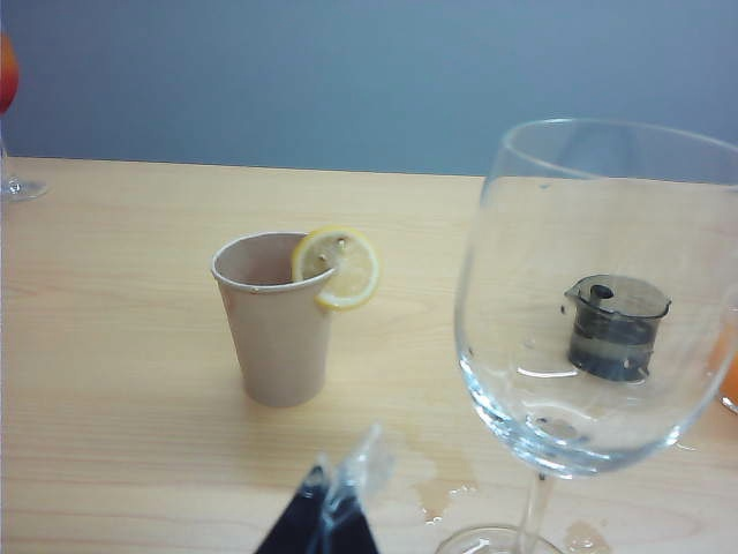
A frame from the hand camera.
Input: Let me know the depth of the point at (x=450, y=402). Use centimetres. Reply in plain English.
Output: The point at (x=450, y=402) sits 33.8 centimetres from the camera.
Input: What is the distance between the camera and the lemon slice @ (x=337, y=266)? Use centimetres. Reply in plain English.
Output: The distance from the camera to the lemon slice @ (x=337, y=266) is 29.7 centimetres.
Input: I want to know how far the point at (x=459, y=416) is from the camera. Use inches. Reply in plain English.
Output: Looking through the camera, the point at (x=459, y=416) is about 12.9 inches away.
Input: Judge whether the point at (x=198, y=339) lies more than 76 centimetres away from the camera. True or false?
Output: false
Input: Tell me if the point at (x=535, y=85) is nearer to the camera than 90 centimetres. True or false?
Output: true
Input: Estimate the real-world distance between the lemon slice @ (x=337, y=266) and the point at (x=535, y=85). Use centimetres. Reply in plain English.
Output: Going straight from the lemon slice @ (x=337, y=266) to the point at (x=535, y=85) covers 52.2 centimetres.
